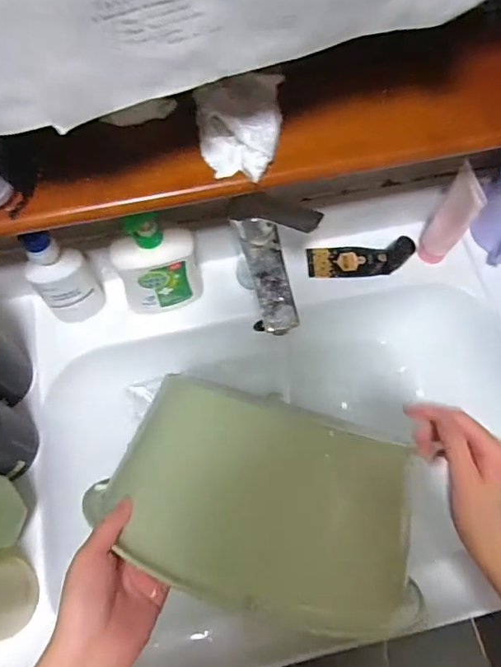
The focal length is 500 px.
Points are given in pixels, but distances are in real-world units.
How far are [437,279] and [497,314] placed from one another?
0.097 m

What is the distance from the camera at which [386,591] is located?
38.8cm

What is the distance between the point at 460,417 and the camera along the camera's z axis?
1.368ft

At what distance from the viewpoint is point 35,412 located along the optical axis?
1.978ft

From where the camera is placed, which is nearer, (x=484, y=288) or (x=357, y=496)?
(x=357, y=496)

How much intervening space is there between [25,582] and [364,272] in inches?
21.35

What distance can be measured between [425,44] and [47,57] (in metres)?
0.356

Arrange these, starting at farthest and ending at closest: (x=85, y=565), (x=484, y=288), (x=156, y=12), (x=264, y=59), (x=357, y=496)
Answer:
(x=484, y=288) > (x=357, y=496) > (x=85, y=565) > (x=264, y=59) > (x=156, y=12)

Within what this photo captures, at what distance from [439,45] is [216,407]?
0.378 m

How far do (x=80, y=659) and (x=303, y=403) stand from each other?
0.521 m

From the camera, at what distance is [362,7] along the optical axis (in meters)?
0.277

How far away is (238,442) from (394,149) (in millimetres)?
291

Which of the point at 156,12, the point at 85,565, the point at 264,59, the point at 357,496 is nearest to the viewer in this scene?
the point at 156,12

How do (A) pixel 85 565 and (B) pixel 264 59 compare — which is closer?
(B) pixel 264 59

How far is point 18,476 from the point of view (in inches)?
21.61

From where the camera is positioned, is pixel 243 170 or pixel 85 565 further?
pixel 243 170

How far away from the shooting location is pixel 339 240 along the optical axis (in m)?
0.702

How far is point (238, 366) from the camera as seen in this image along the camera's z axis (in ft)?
2.614

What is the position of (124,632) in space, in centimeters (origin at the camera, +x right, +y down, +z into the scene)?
(-8.2, 19.4, 32.6)

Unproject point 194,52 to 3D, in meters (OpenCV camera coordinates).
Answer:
(-0.030, -0.151, 0.265)

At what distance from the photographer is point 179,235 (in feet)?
1.880

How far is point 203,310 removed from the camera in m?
0.713

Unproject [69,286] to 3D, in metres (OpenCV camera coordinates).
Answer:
(-0.211, -0.055, 0.580)
